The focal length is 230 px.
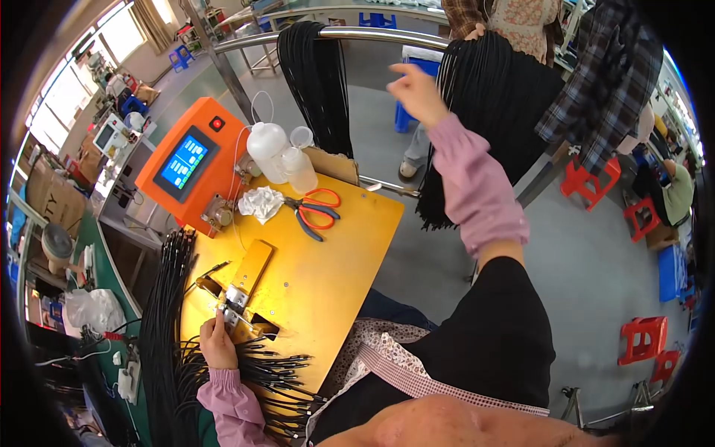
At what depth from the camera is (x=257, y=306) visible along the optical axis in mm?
378

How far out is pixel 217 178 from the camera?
40.1 cm

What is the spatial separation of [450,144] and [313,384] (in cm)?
43.3

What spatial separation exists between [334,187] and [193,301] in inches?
16.35

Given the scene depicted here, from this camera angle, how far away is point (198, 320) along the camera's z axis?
37.4 centimetres

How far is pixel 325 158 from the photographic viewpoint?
0.432 meters

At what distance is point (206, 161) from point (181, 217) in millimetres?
123

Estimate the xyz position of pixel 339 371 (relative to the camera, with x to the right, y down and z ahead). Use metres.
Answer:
(-0.047, 0.334, 0.438)

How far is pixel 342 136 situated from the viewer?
0.818 metres

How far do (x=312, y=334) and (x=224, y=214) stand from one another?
0.293 metres

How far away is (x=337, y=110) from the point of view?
74.2 centimetres

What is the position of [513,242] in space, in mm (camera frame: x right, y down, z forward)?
(234, 30, 292)

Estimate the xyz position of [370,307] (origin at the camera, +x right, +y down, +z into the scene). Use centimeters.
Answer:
(2.8, 23.3, 60.4)

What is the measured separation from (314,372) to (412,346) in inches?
7.91

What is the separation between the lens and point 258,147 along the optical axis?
14.85 inches

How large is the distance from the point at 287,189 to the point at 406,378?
16.28 inches

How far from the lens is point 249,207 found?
44.9 centimetres

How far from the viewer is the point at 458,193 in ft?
0.925
